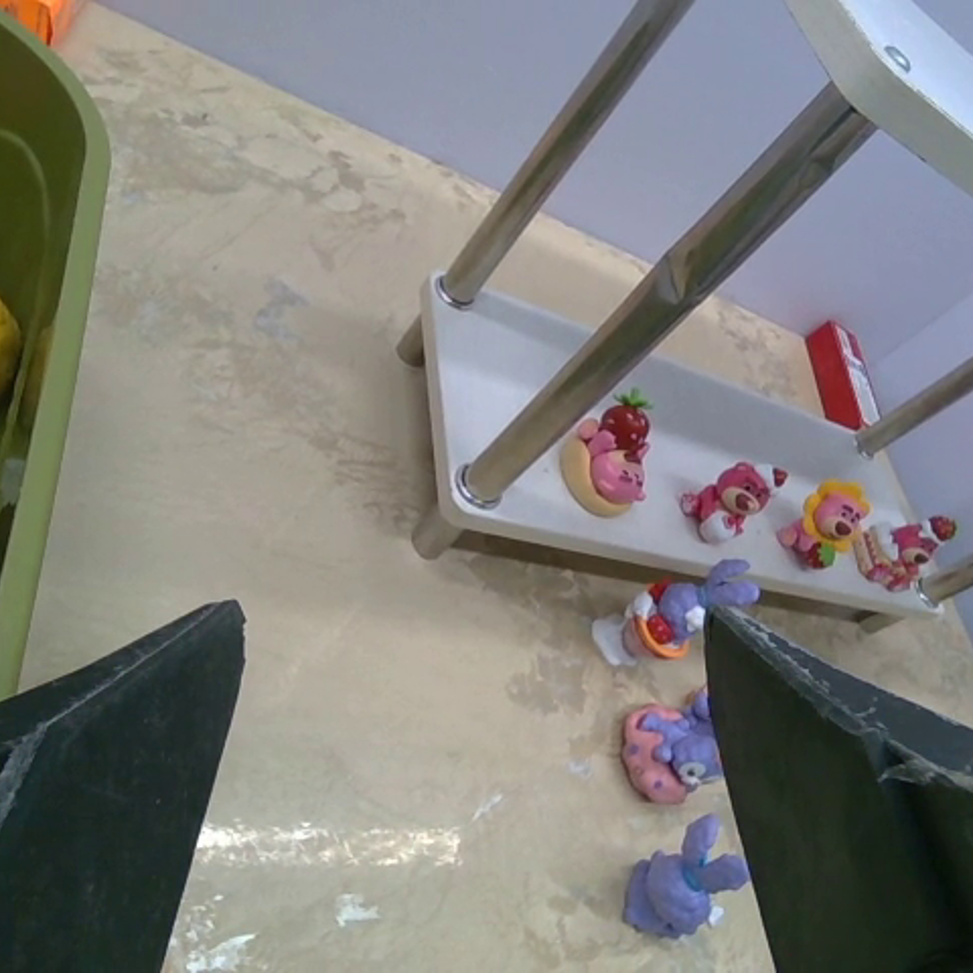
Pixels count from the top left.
Estimate the camera-relative 3D coordinates of the small purple long-eared plastic bunny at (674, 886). Units: m. Axes: x right, y down, z forward.
0.084, 0.206, 0.411
